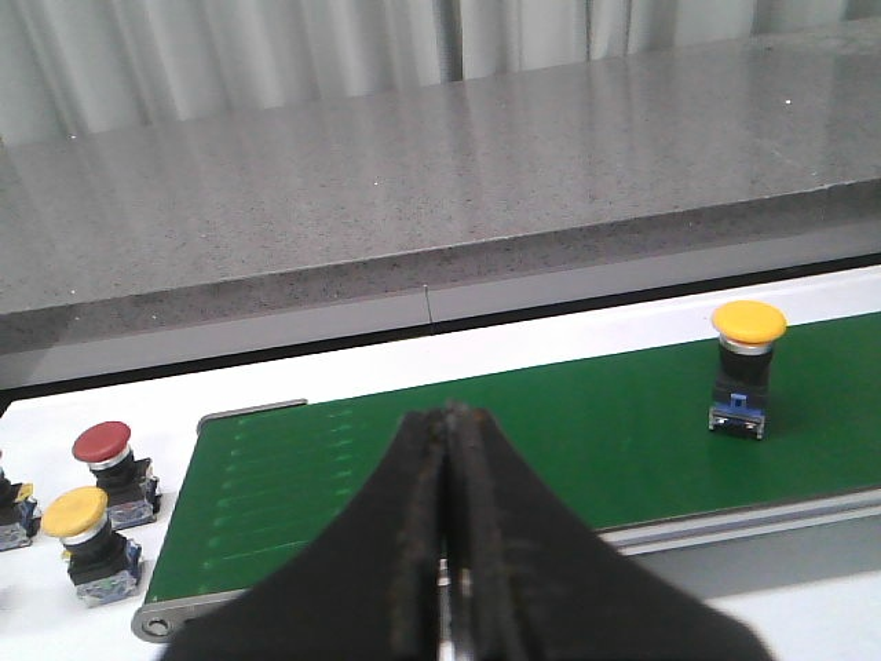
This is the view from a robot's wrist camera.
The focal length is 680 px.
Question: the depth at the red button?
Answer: about 47.1 cm

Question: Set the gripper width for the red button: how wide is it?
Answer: about 3.5 cm

